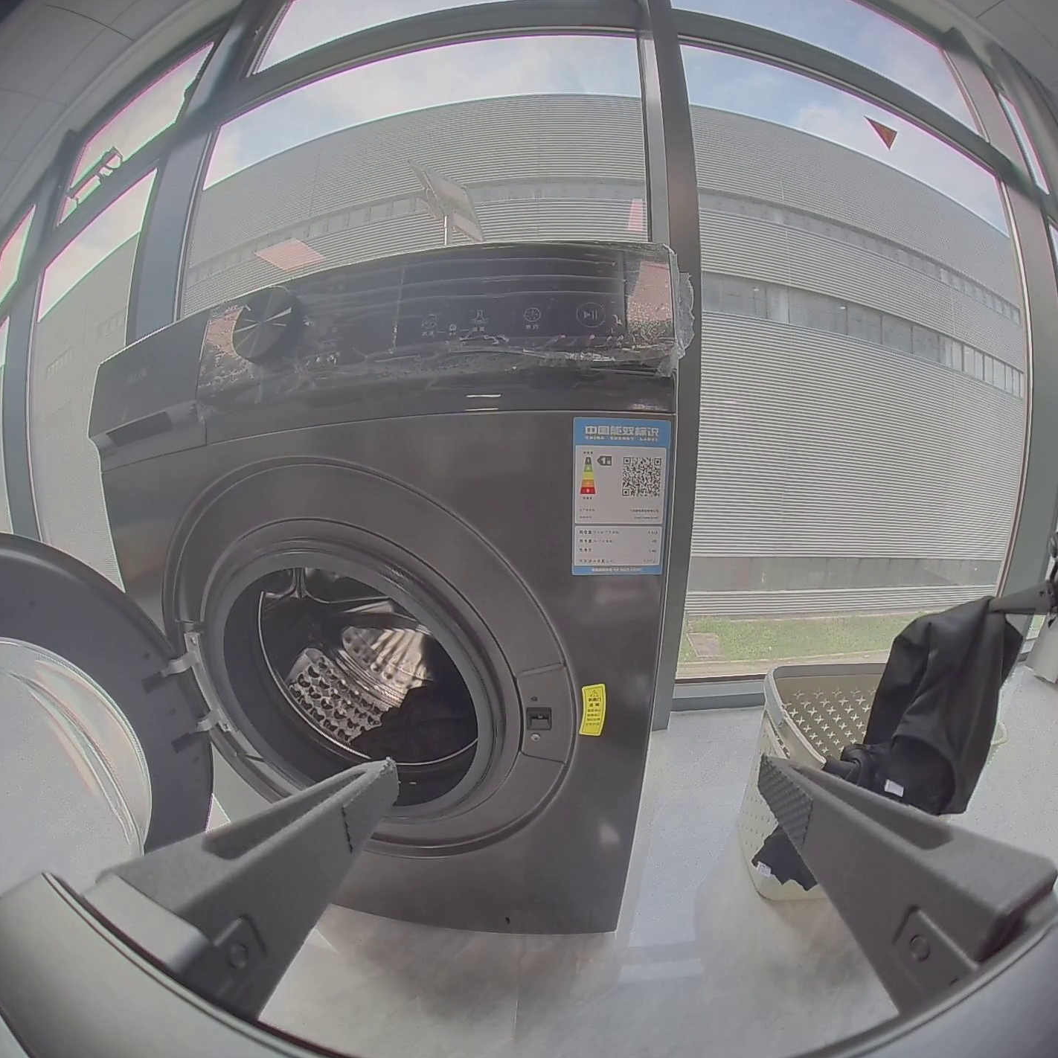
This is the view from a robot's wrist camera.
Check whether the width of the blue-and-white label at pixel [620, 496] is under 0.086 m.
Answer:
Yes.
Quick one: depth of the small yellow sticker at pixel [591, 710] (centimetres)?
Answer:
It's roughly 31.9 cm from the lens.
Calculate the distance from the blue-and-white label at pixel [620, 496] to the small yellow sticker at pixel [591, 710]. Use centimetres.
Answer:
My estimate is 18.0 cm.
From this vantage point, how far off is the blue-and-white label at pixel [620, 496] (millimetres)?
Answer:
264 mm.
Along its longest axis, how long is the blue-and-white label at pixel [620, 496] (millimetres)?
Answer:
111 mm or so.
